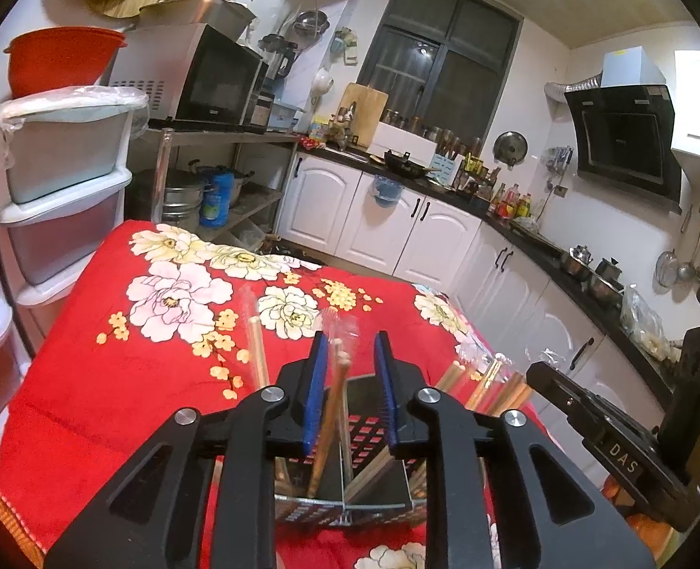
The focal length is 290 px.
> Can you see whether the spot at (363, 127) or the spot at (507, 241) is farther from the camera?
The spot at (363, 127) is more distant.
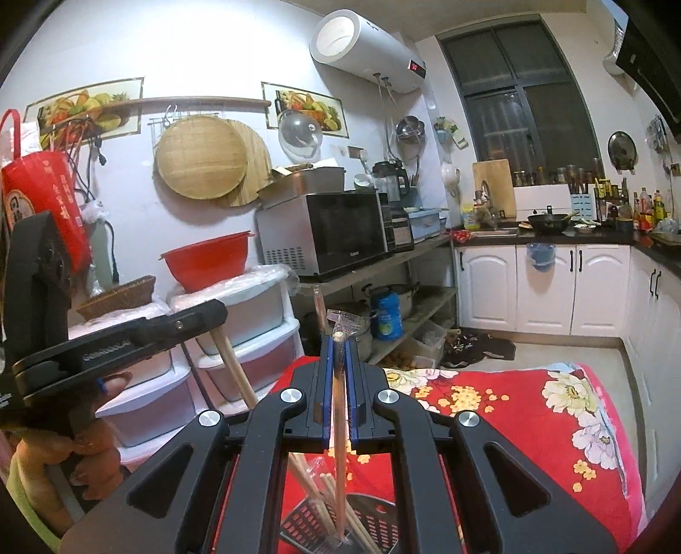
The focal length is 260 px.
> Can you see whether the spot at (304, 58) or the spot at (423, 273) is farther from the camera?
The spot at (423, 273) is more distant.
